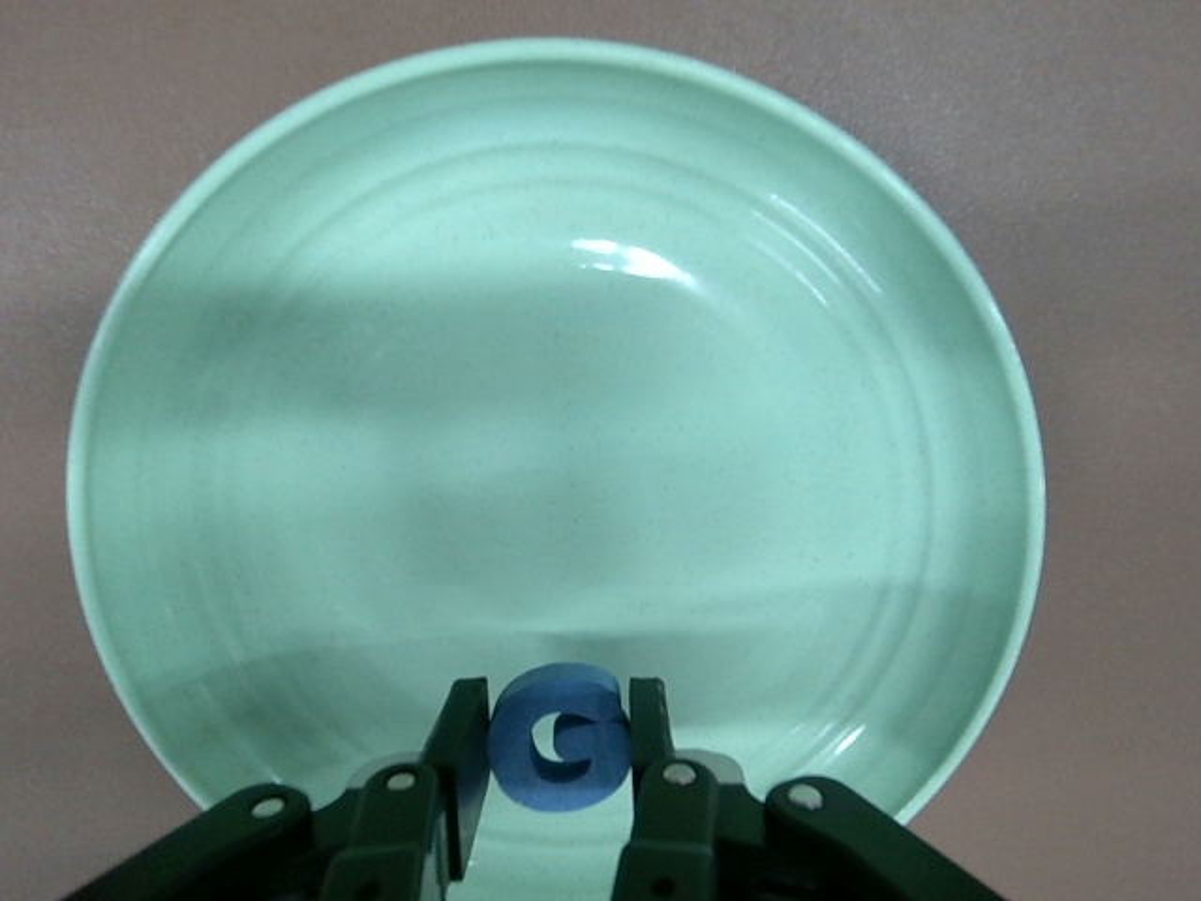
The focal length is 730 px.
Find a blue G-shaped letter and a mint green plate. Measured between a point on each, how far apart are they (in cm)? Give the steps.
Blue G-shaped letter: pixel (558, 738), depth ≈ 15.3 cm
Mint green plate: pixel (565, 376), depth ≈ 16.1 cm
Offset in the image plane ≈ 7.7 cm
Depth offset = 16.1 - 15.3 = 0.8 cm
Straight-line distance = sqrt(offset in the image plane^2 + depth offset^2) = sqrt(7.7^2 + 0.8^2) = 7.7 cm
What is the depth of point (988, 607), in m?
0.153
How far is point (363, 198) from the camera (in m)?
0.146
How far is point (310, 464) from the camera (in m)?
0.166
